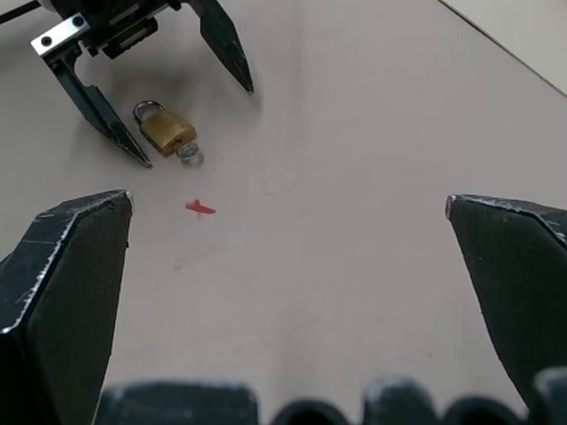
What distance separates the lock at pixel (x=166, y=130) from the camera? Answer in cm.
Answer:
About 27.0 cm
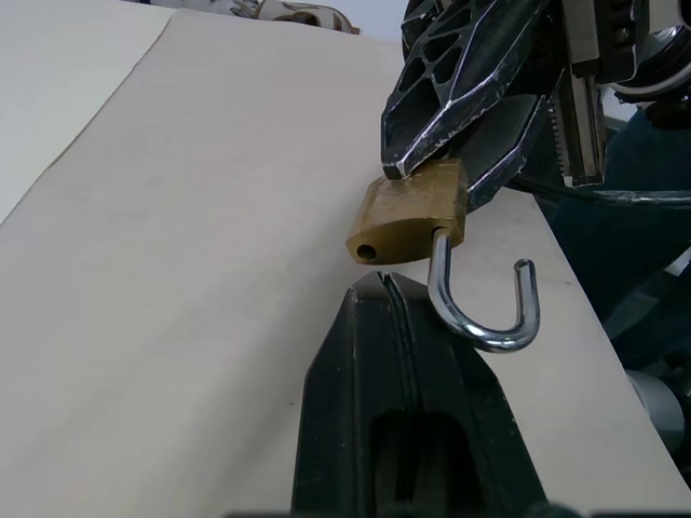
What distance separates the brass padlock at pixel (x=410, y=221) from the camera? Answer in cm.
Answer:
About 8.2 cm
